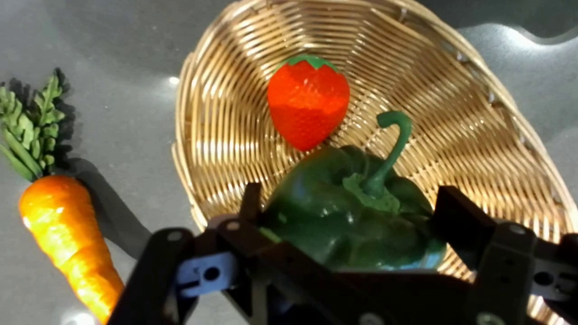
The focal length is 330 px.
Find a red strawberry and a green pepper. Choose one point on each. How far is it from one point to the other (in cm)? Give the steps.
Red strawberry: at (308, 101), depth ≈ 17.4 cm
Green pepper: at (343, 220), depth ≈ 13.5 cm
Difference in the image plane ≈ 5.7 cm
Depth difference = 17.4 - 13.5 = 3.9 cm
Total distance = √(difference in the image plane² + depth difference²) = √(5.7² + 3.9²) = 6.9 cm
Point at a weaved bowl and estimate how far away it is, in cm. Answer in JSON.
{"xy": [216, 118], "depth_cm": 18.7}
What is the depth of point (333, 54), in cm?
18.8
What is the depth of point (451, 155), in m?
0.189
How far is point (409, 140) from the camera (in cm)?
20.0
